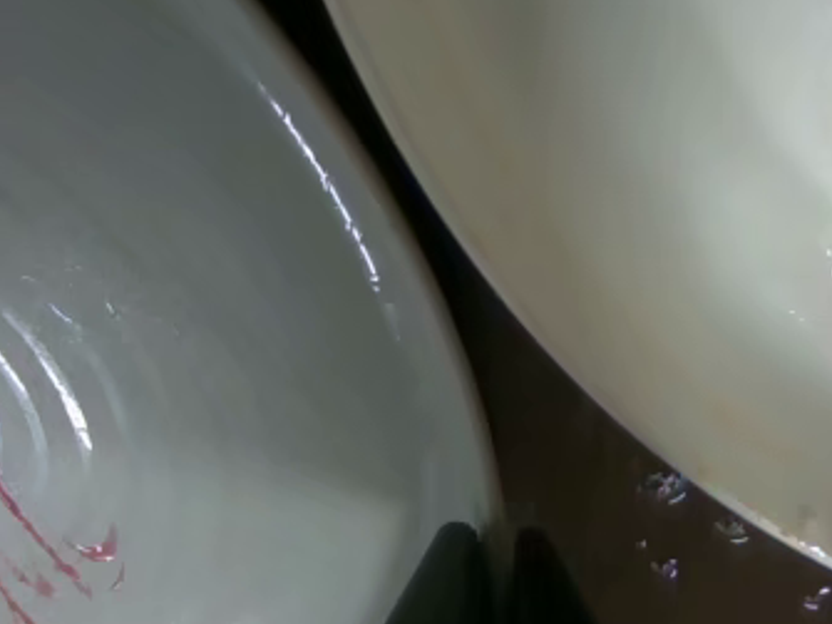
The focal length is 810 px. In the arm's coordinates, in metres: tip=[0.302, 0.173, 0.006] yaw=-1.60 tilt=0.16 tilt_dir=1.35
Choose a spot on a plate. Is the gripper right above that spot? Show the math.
Plate: pixel (98, 458)
Going straight down, the gripper lands at: (509, 484)
Offset right in the image ≈ -0.060 m
Offset up in the image ≈ -0.002 m
Image right, in the arm's axes = (cos(yaw), sin(yaw)) = (cos(-1.60), sin(-1.60)) = (-0.029, -1.000)
Image up, in the arm's axes = (-sin(yaw), cos(yaw)) = (1.000, -0.029)
Move = offset right × image right + offset up × image up = -0.060 × (-0.029, -1.000) + (-0.002) × (1.000, -0.029) = (0.000, 0.060) m
New position = tip + move = (0.302, 0.173) + (0.000, 0.060) = (0.302, 0.233) m
Length of the move = √(0.000² + 0.060²) = 0.060 m
Lined up (within 0.02 m)? 0.060 ≥ 0.02, so no
